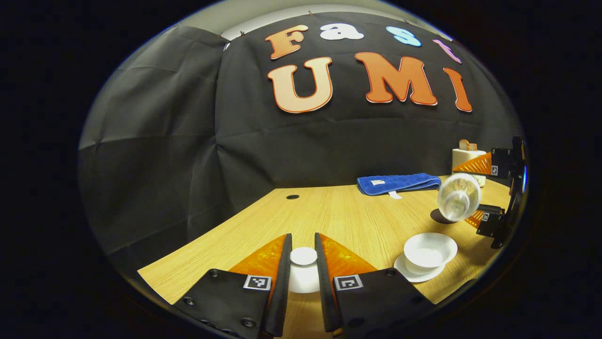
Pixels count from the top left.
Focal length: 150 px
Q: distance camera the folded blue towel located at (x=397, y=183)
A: Approximately 528 mm
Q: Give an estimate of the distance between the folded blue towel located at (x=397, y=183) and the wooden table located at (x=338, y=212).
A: Approximately 307 mm
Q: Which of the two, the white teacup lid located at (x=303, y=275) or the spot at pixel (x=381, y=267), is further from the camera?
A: The spot at pixel (x=381, y=267)
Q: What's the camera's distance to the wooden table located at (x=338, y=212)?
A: Approximately 440 mm
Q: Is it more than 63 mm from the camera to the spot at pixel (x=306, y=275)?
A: Yes
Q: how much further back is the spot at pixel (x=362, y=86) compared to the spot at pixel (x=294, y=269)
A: Approximately 414 mm
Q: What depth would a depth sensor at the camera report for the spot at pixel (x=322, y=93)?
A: Approximately 572 mm
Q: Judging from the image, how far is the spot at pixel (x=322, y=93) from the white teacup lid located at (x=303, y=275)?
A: Approximately 681 mm
